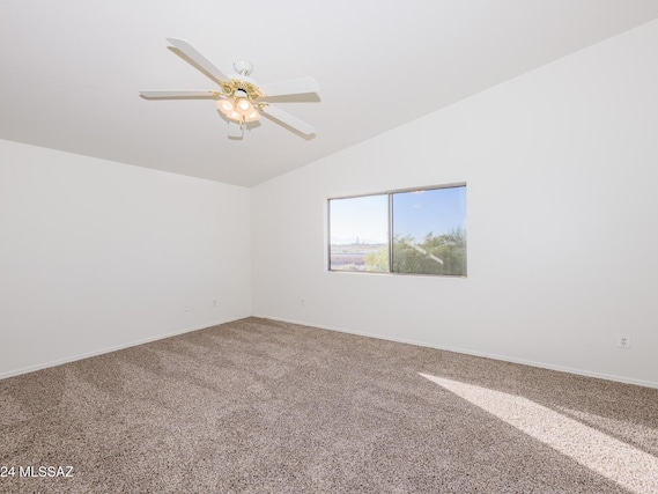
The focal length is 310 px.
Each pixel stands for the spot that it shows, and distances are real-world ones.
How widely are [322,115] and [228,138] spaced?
3.70 ft

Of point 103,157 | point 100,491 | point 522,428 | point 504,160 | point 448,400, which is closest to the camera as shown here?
point 100,491

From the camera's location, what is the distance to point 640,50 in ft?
8.26

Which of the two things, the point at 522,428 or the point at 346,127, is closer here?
the point at 522,428

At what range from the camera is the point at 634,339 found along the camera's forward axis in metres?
2.61

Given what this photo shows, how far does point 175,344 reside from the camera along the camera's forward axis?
4.08 m

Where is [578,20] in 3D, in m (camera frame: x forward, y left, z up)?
(2.35, -1.99, 1.80)

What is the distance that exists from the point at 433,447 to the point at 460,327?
6.15 feet

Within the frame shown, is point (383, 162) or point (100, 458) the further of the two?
point (383, 162)

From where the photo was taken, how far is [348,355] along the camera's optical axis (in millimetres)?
3513

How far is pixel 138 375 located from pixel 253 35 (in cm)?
317

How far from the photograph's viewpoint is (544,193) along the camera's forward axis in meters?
2.98

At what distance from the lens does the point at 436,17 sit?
2.19 metres

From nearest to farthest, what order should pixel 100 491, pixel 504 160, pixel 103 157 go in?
1. pixel 100 491
2. pixel 504 160
3. pixel 103 157

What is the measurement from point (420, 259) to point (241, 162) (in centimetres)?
280

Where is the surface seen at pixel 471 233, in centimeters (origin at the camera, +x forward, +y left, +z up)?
(342, -162, 16)

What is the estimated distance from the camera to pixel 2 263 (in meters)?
3.14

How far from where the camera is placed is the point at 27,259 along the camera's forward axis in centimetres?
328

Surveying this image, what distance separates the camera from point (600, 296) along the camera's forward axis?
274cm

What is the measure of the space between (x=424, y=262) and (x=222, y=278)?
3.27m

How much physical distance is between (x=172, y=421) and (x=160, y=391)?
0.59 m

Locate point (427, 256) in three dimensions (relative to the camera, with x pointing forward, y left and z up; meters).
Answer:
(3.90, -1.27, -0.12)

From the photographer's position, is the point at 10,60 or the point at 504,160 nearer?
the point at 10,60
